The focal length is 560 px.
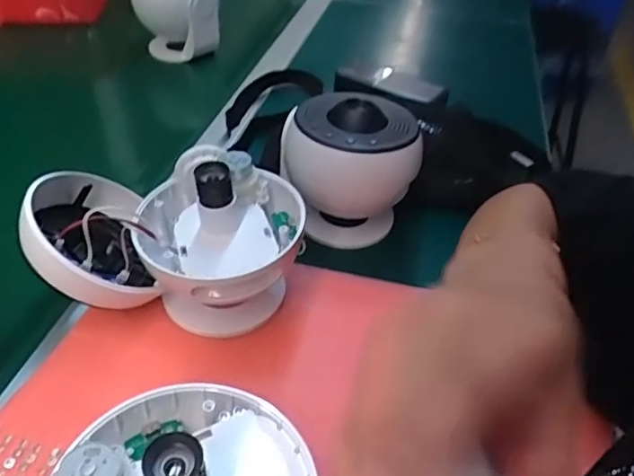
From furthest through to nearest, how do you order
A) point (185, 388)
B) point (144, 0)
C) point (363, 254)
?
point (144, 0) → point (363, 254) → point (185, 388)

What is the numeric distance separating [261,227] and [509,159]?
11.58 inches

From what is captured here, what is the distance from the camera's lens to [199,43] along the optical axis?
2.582 feet

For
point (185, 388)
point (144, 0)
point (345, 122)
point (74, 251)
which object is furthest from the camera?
point (144, 0)

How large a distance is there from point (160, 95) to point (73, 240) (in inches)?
19.85

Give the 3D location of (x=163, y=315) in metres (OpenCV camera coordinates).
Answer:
(-0.113, 0.058, 0.415)

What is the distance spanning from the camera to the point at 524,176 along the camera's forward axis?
1.820 ft

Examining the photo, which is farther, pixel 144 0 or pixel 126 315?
pixel 144 0

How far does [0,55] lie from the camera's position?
0.955m

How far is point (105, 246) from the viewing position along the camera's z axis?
44.0 centimetres

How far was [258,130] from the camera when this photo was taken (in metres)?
0.599

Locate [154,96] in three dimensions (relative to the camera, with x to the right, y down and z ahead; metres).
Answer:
(-0.249, -0.217, 0.860)

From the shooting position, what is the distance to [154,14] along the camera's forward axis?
77.3cm

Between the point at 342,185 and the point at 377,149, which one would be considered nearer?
the point at 377,149

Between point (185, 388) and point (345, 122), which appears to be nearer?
point (185, 388)

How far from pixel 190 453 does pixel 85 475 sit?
0.147ft

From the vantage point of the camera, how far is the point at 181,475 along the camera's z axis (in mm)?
222

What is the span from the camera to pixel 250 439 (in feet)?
0.916

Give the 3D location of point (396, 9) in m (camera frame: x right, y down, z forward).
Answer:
(0.152, -0.438, 1.074)

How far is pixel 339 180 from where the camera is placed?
0.472 metres

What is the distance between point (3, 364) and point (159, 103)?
82.4 cm

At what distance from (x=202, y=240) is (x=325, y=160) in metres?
0.130

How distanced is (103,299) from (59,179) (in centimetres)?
10.9
